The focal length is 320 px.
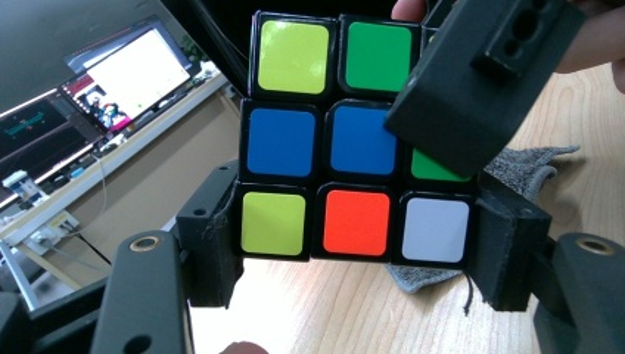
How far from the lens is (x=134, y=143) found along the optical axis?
1479 millimetres

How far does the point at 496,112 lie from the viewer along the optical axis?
0.064 meters

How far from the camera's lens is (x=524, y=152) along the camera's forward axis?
8.17 inches

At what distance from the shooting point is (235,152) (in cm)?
193.8

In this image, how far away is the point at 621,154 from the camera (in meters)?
0.193

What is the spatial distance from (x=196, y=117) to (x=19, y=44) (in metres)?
0.968

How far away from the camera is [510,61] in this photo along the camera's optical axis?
0.060 m

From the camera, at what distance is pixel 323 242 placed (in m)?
0.077

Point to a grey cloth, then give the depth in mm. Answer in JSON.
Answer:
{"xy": [528, 167], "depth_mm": 192}

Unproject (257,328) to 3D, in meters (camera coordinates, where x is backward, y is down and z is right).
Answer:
(-0.239, 0.113, -0.041)

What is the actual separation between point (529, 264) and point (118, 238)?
1.622m

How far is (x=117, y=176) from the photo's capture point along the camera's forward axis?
1417mm

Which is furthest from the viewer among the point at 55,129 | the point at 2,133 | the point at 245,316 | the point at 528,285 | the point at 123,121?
the point at 123,121

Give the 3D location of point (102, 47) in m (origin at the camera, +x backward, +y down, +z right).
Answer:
(-1.813, -0.739, -1.199)

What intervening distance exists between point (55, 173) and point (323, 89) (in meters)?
1.827

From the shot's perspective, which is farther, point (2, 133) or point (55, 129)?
point (55, 129)

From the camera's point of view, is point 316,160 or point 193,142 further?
point 193,142

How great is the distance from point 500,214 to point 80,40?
2395 mm
